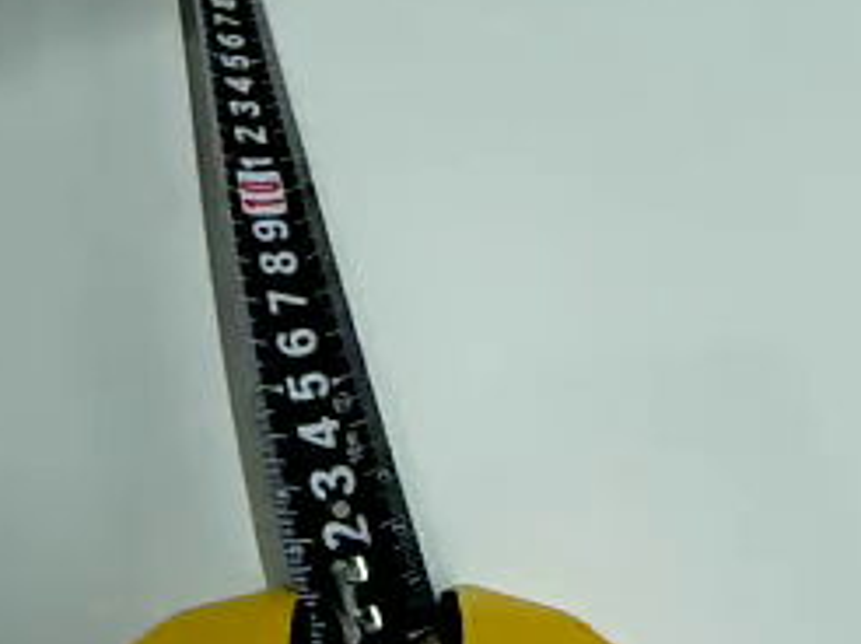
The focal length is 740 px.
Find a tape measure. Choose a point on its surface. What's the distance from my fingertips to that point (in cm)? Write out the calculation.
Where the fingertips would meet: pixel (397, 565), depth ≈ 12.5 cm
Tape measure: pixel (302, 386), depth ≈ 13.9 cm
Ahead = object depth - fingertip depth = 13.9 - 12.5 = 1.4 cm
Right of the fingertips ≈ -1.8 cm
Down from the fingertips ≈ -3.1 cm
Straight-line distance = sqrt(ahead^2 + right^2 + down^2) = sqrt(1.4^2 + (-1.8)^2 + (-3.1)^2) = 3.8 cm
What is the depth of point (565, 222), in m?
0.18
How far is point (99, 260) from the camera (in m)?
0.17
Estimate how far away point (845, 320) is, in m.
0.16
